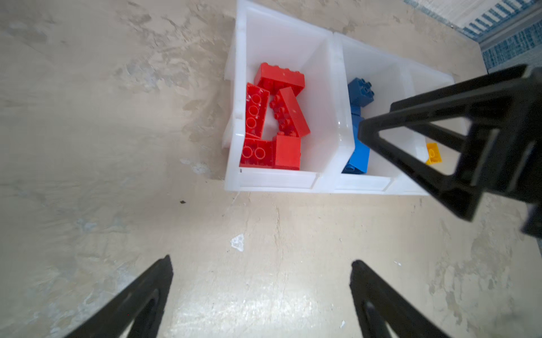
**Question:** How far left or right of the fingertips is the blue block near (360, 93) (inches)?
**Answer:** 6.0 inches right

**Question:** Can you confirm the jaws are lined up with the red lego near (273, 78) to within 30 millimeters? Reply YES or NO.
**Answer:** NO

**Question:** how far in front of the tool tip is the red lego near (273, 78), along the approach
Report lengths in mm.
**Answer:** 204 millimeters

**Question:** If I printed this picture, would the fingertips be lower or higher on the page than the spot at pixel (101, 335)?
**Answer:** higher

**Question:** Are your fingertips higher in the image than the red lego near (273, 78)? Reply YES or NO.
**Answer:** NO

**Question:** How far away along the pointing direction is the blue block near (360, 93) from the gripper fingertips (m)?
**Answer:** 0.240 meters

